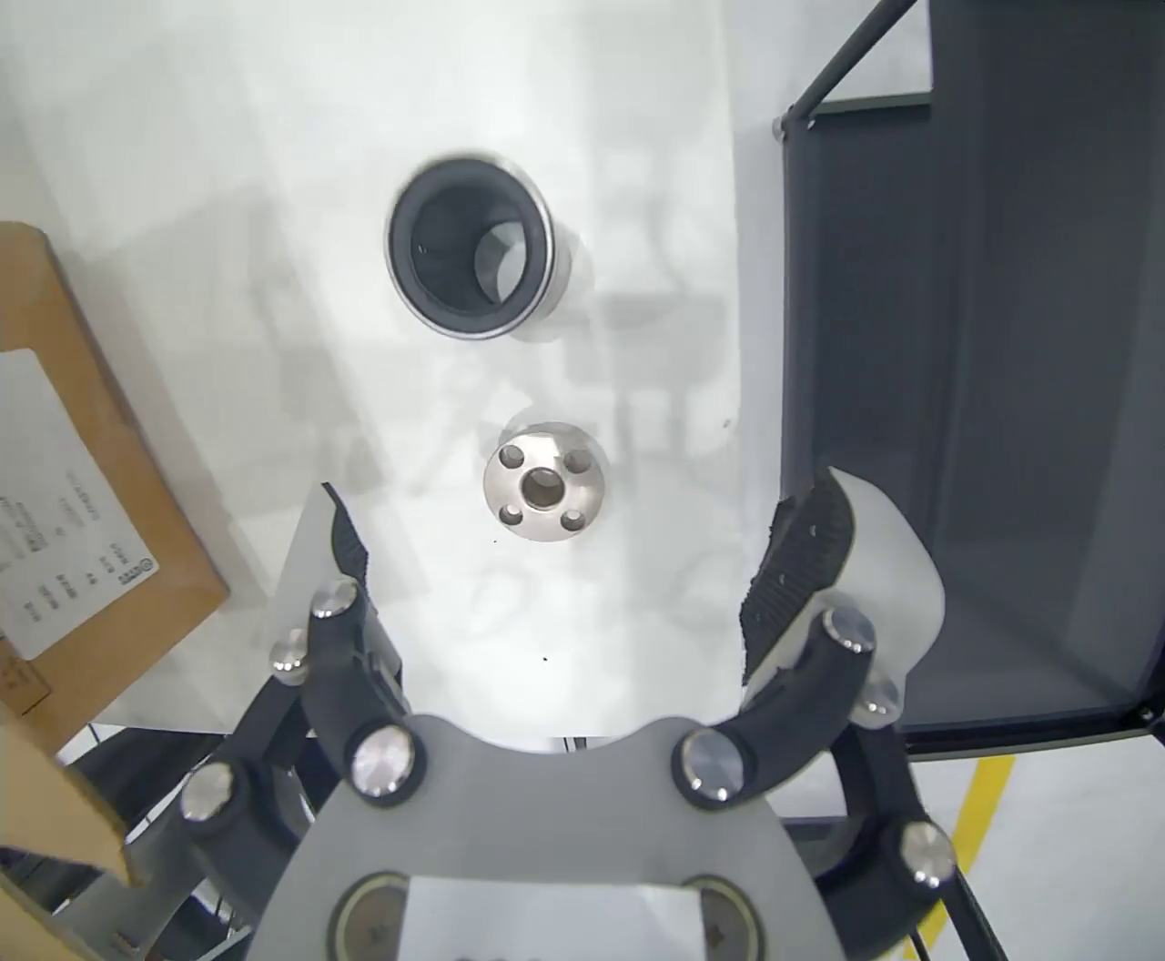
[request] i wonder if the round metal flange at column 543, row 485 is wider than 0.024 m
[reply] Yes.
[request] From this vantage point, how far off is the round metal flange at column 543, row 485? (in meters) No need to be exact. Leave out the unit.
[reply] 0.21
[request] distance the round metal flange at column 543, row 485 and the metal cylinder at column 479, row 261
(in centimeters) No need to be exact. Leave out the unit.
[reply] 11
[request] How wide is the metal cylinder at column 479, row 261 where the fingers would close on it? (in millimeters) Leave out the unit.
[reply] 51
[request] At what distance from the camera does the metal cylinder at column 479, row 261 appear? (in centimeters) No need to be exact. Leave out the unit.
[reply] 19
